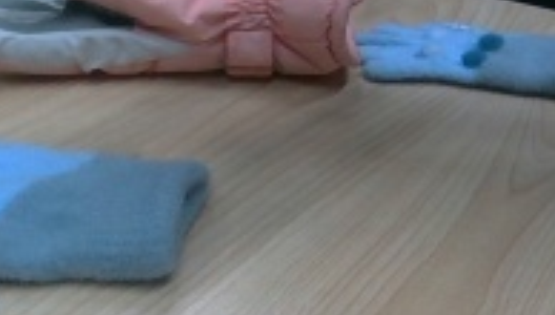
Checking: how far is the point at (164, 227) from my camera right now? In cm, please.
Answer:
18.6 cm
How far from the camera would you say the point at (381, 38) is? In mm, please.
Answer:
364 mm
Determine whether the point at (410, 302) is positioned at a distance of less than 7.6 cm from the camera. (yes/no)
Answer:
No
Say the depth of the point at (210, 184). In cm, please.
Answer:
23.3 cm
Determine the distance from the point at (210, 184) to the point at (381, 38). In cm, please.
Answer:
17.3 cm
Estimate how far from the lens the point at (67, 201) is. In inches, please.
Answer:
7.6 in
